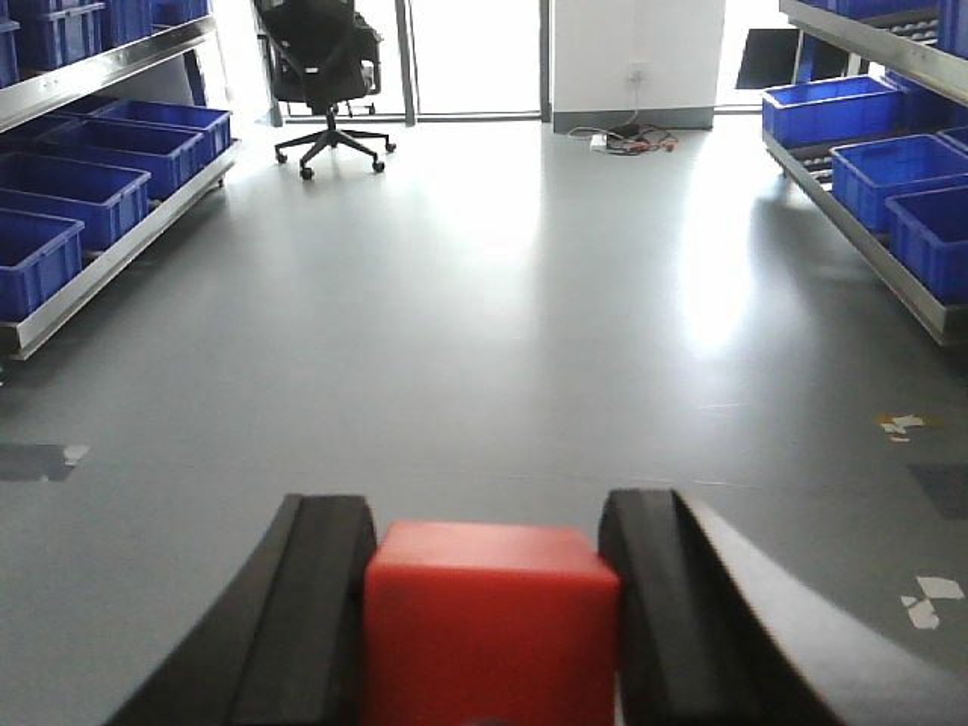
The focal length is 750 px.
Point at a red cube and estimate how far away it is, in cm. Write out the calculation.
Location: (492, 619)
Edge pixels: (365, 623), (616, 623)
Size in the image = 616 - 365 = 251 px
True size: about 3.2 cm
Distance from the camera = focal length * true size / size in the image = 750 * 3.2 / 251 = 9.6 cm
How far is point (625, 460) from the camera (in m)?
1.711
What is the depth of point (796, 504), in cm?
156.3
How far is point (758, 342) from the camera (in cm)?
215.0
